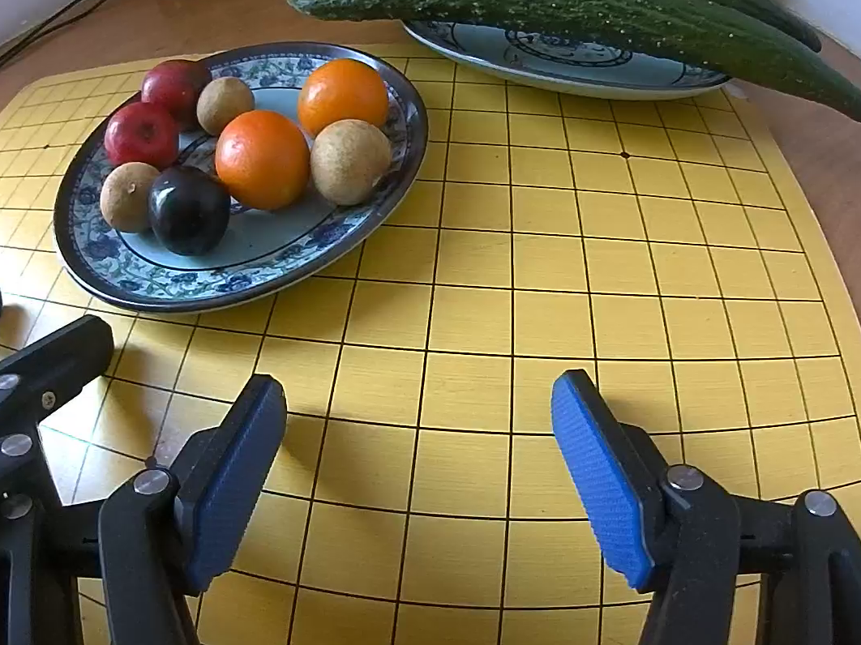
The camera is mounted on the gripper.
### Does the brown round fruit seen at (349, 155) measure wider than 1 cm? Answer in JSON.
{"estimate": true}

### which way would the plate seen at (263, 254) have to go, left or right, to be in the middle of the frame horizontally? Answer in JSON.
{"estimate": "right"}

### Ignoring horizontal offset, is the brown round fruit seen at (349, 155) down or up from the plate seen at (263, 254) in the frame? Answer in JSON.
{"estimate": "up"}

